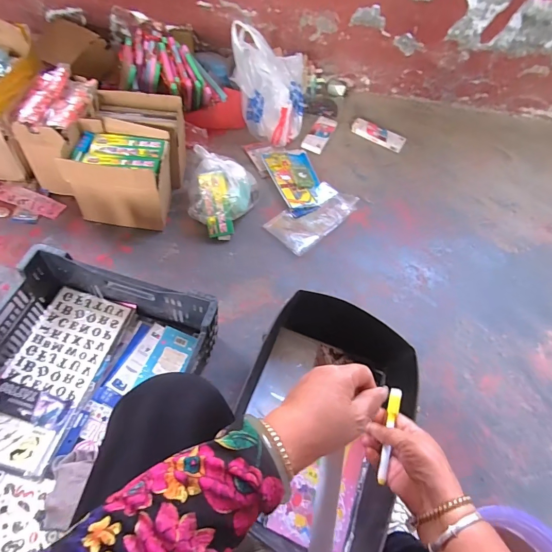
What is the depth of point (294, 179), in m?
1.21
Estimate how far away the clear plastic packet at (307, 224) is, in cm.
114.8
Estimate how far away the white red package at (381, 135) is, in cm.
146.1
